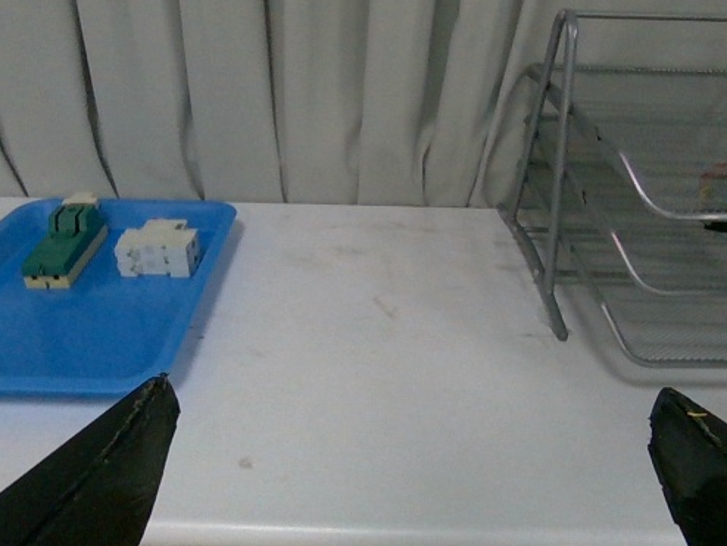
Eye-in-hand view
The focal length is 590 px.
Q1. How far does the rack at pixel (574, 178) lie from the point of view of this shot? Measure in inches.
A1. 21.2 inches

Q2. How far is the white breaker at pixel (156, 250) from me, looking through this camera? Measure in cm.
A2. 59.6 centimetres

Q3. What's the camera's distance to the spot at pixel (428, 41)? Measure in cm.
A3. 63.2 centimetres

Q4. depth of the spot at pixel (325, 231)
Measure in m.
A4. 0.710 metres

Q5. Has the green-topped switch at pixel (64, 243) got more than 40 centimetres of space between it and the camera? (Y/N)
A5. Y

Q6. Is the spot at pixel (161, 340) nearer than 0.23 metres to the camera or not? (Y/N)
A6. N

